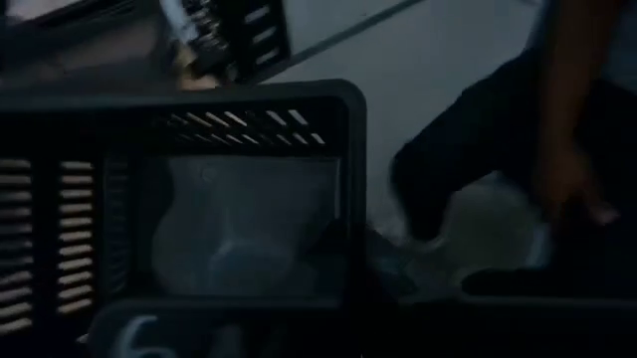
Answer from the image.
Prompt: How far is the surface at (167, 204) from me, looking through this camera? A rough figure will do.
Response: approx. 26 cm

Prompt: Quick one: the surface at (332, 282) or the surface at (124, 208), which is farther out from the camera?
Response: the surface at (124, 208)

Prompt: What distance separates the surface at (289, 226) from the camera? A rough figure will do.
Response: approx. 24 cm

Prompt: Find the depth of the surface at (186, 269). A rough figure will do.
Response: approx. 25 cm

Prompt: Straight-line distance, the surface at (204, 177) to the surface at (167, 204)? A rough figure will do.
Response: approx. 4 cm

